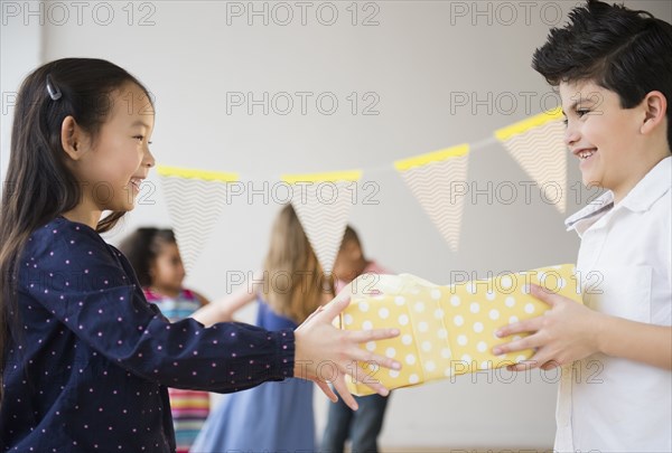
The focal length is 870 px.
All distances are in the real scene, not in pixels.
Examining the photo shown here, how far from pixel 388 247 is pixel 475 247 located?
1.56ft

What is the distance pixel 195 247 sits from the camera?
96.3 inches

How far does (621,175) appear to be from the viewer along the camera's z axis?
124 cm

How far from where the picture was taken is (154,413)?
1.16 meters

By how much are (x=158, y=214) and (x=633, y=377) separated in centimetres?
364

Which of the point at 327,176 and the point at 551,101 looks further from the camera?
the point at 551,101

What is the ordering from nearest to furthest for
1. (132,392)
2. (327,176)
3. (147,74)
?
(132,392), (327,176), (147,74)

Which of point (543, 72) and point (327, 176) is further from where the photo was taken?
point (327, 176)

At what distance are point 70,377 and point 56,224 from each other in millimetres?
198

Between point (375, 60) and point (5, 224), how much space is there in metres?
3.64

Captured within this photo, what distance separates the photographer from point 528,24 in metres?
4.68

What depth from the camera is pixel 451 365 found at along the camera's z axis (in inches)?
46.2

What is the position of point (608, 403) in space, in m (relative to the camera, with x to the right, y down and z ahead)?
(0.37, 0.24, 1.18)

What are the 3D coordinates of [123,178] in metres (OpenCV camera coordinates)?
(-0.30, -0.07, 1.23)

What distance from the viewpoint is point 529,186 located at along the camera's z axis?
4.75 m

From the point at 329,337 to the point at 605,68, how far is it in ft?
1.81

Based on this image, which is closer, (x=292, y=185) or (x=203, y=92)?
(x=292, y=185)

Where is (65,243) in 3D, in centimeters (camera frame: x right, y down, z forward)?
(-34, 2, 110)

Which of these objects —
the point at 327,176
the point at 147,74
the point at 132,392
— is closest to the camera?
the point at 132,392

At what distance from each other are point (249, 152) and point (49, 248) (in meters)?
3.50

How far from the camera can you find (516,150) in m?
1.93

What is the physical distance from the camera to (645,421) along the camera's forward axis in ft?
3.75

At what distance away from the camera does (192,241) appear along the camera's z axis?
8.05 feet
